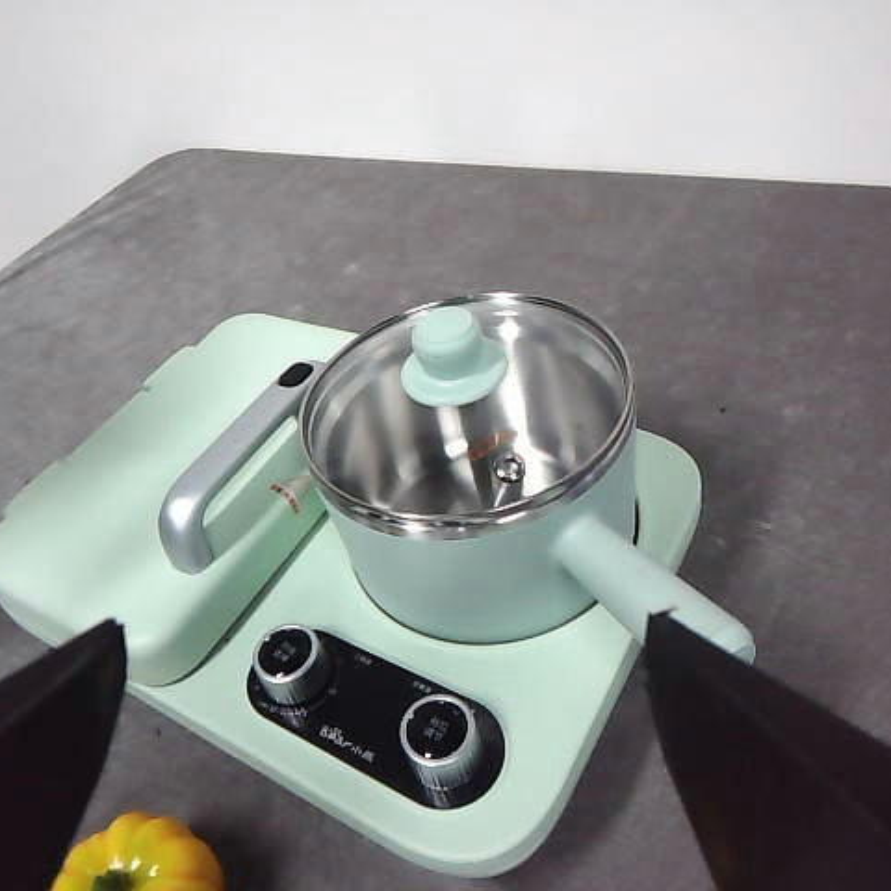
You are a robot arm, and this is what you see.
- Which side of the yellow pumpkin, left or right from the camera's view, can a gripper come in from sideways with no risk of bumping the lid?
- left
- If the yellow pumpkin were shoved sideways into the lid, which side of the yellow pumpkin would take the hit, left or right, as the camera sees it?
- right
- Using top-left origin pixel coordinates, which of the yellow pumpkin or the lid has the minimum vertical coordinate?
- the lid
